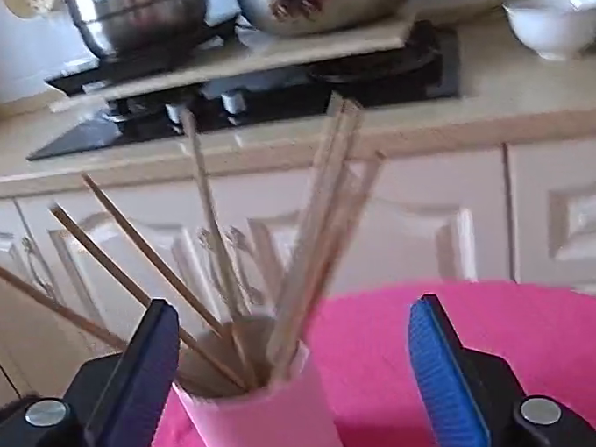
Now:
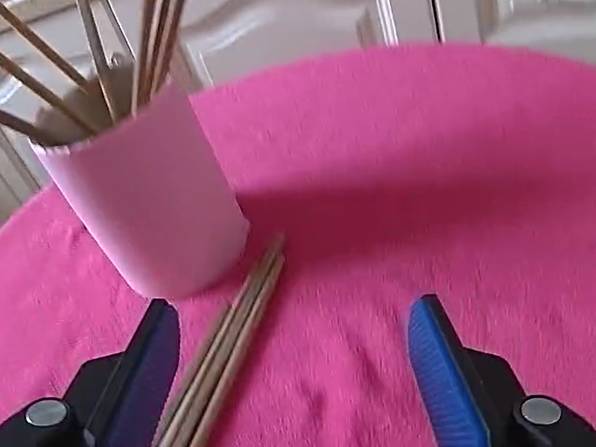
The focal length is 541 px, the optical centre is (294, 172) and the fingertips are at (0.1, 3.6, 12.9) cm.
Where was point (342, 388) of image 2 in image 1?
out of view
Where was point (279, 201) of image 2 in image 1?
[374, 433]
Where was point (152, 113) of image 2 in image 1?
[293, 385]
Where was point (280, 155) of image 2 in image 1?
[376, 388]
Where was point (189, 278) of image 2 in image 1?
out of view
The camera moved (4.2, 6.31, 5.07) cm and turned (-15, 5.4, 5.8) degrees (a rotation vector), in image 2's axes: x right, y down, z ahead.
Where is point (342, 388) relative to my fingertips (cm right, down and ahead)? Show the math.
Same point in image 1: out of view, so can't triangulate
Depth ~ 21.4 cm
Right of the camera ~ 2.0 cm
Down from the camera ~ 9.1 cm
From the fingertips = (right, down, depth) - fingertips = (2.0, 9.1, 21.4) - (0.1, 3.6, 12.9) = (1.9, 5.5, 8.5) cm
Between the fingers? no
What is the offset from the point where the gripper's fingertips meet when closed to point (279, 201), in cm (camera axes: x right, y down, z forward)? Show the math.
Same point in image 1: (374, 433)
Lens distortion: too large to triangulate
Depth ~ 31.8 cm
Right of the camera = (x - centre x) * depth / focal length = (279 - 294) * 31.8 / 541 = -0.9 cm
Down from the camera = (y - centre y) * depth / focal length = (201 - 172) * 31.8 / 541 = 1.7 cm
From the fingertips = (right, down, depth) - fingertips = (-0.9, 1.7, 31.8) - (0.1, 3.6, 12.9) = (-1.0, -1.9, 18.9) cm
Between the fingers? no
